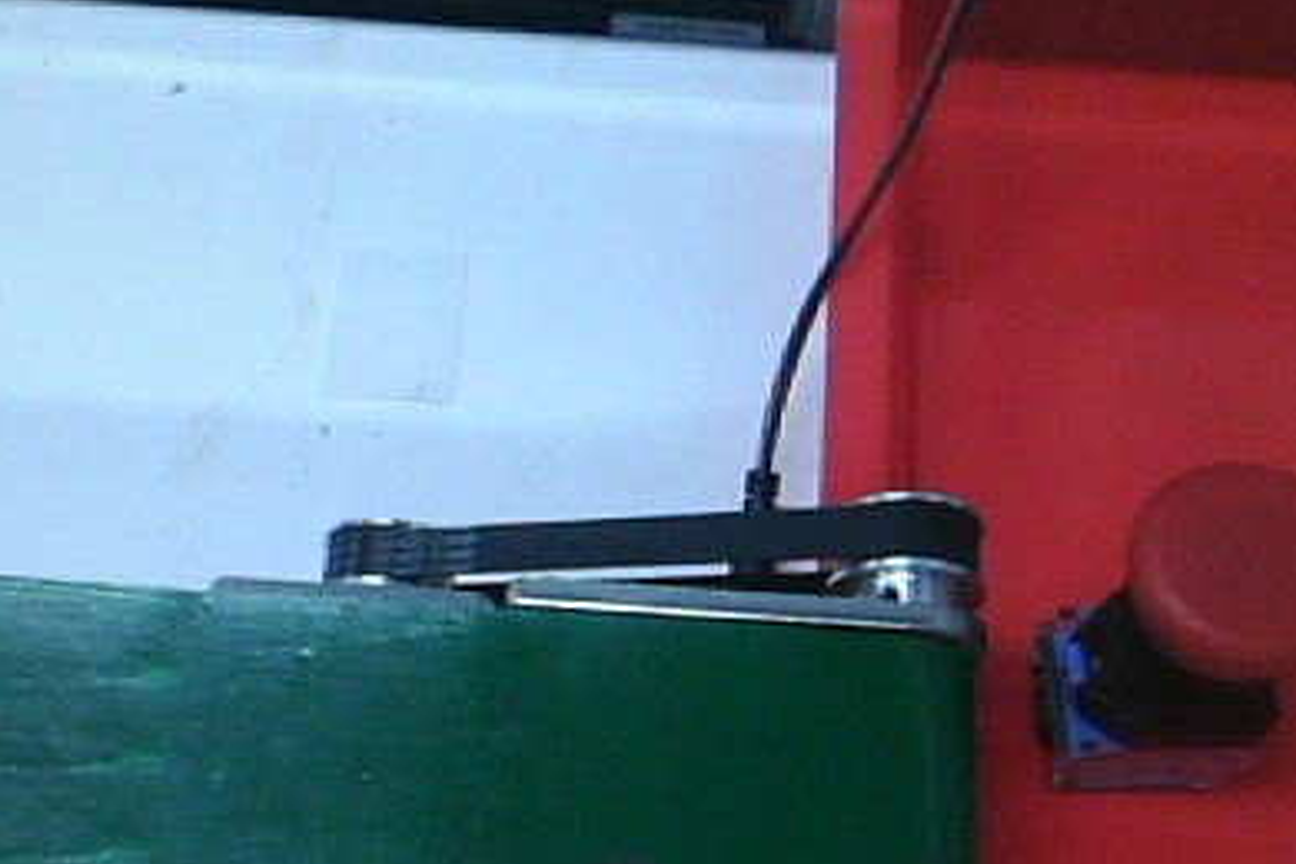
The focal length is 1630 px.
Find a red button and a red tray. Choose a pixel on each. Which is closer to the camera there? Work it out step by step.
Red button: at (1251, 579), depth: about 26.2 cm
Red tray: at (1281, 197), depth: about 38.8 cm
Depths: 26.2 < 38.8
Closer to the camera: red button
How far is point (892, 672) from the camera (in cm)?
26.4
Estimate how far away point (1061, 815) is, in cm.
32.1
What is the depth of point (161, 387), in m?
0.370
